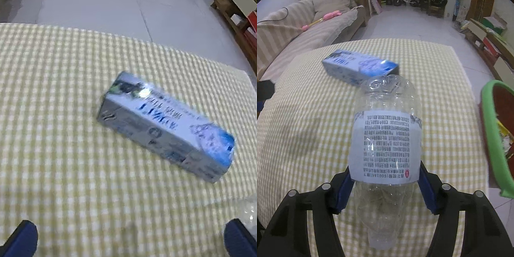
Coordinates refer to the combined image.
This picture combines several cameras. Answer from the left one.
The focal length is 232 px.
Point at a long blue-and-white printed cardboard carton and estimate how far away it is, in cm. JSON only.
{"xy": [165, 125], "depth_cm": 20.9}
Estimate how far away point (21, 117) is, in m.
0.202
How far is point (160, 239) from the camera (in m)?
0.202
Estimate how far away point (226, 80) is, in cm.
35.0
